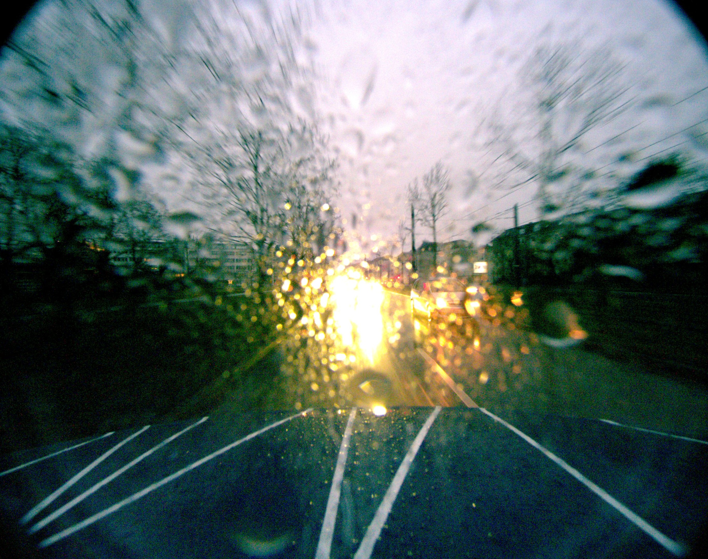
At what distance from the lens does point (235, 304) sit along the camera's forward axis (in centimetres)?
1608

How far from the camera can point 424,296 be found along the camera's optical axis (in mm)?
9407

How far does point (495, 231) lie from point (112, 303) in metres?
34.3

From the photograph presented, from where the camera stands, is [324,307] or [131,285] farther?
[131,285]

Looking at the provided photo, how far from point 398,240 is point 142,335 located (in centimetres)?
2432

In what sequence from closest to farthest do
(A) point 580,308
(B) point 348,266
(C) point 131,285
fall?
(A) point 580,308, (B) point 348,266, (C) point 131,285

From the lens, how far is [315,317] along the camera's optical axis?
37.6ft

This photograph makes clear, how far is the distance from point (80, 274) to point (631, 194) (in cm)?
7779

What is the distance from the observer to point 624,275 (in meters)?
28.6

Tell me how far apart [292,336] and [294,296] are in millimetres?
16455

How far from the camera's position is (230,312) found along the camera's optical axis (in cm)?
1182

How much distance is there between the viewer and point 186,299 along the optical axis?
785 inches

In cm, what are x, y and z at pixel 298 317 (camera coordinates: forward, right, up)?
(1041, -237, -145)

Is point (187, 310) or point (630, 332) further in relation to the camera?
point (187, 310)

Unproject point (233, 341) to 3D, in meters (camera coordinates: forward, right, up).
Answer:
(6.42, -3.15, -1.51)

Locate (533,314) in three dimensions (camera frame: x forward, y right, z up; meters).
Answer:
(10.30, 7.36, -1.31)

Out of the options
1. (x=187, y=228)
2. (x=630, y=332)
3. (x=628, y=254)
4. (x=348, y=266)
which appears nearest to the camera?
(x=630, y=332)

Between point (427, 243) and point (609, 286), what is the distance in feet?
89.6

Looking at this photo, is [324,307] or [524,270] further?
[524,270]

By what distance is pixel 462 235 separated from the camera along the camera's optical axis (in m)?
23.2

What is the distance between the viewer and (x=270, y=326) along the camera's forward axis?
834 cm

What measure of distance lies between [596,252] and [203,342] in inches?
1715

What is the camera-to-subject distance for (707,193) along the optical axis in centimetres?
2285
